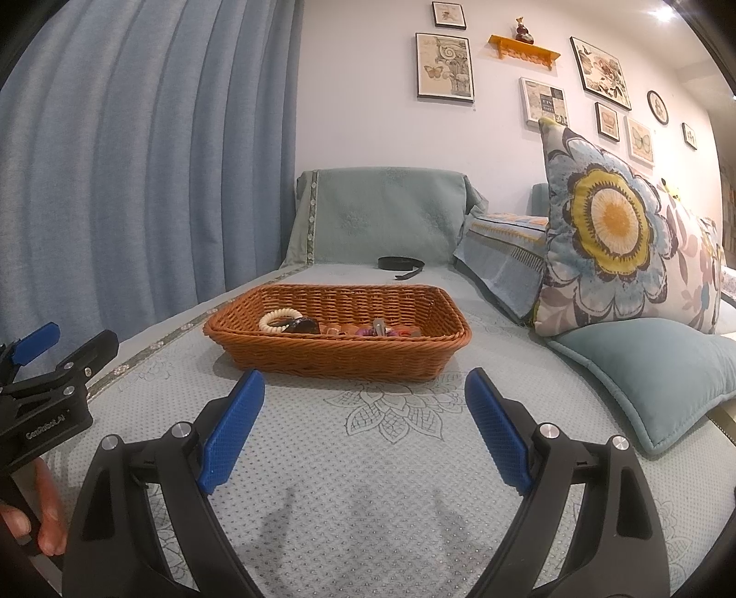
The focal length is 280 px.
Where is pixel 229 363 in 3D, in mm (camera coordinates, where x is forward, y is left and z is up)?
(322, 174, -81)

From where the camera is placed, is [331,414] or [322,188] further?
[322,188]

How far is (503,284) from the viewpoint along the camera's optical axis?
2.004 feet

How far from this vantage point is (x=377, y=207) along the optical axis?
3.935 feet

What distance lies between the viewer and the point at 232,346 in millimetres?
277

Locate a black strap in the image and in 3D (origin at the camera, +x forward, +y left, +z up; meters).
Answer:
(400, 265), at (1.089, -0.130, 0.130)

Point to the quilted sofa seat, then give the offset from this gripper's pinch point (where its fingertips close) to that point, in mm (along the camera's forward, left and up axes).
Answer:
(391, 460), offset (58, -17, -85)

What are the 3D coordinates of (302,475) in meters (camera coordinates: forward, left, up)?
(0.171, 0.046, -0.127)

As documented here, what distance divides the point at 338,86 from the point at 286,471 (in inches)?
64.61

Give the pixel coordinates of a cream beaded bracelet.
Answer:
(278,320)

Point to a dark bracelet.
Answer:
[301,327]

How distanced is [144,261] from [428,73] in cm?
151.2

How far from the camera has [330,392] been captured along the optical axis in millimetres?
276

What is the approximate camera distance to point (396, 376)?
0.29 m

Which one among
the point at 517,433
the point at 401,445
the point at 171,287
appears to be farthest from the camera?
the point at 171,287

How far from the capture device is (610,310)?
31.8 cm

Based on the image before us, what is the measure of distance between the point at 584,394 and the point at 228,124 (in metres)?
1.14

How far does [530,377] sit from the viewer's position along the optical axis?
0.30 m

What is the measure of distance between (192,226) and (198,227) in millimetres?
22

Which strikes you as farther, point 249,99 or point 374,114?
point 374,114

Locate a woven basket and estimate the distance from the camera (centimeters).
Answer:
(338, 341), 25.7 centimeters

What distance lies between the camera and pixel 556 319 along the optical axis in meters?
0.37
